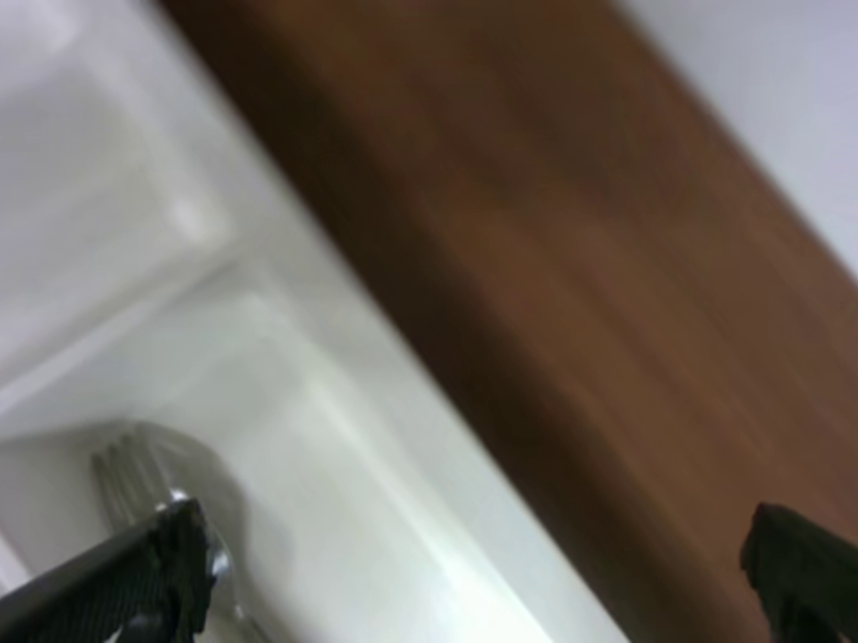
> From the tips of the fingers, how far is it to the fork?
153 millimetres.
